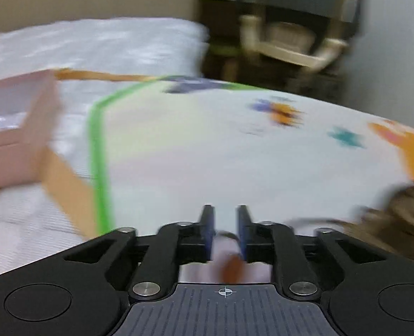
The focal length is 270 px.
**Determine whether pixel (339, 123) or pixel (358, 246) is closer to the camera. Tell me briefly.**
Pixel (358, 246), I think.

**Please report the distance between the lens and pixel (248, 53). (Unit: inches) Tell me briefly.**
About 45.9 inches from the camera.

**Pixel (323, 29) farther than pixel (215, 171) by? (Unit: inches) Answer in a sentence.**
The gap is 28.2 inches.

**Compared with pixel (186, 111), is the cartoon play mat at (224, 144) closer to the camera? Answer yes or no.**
Yes.

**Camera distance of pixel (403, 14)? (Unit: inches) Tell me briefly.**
31.8 inches.

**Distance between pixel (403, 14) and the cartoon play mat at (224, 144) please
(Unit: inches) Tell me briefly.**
Somewhere around 46.6 inches.

